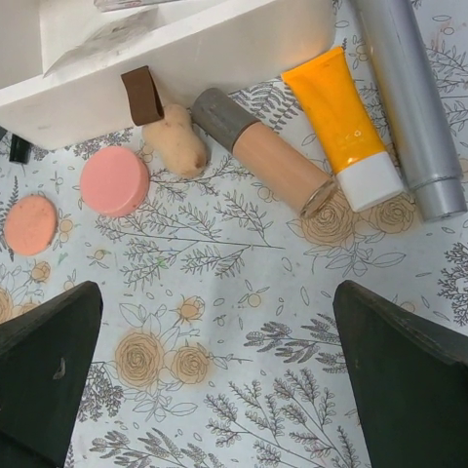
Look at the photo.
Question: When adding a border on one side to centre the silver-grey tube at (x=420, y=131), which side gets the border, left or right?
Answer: Right

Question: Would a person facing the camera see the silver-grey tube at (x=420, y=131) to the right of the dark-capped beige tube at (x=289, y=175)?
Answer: No

